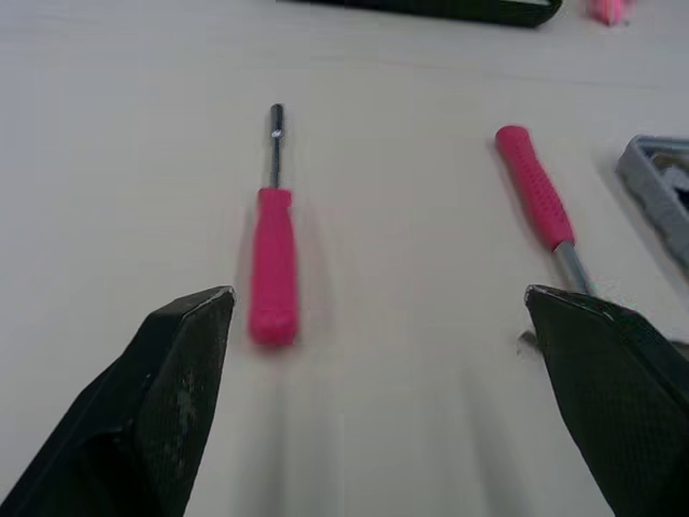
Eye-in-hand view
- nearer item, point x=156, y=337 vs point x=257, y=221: point x=156, y=337
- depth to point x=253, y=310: 6.8 in
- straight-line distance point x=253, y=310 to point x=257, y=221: 2.1 in
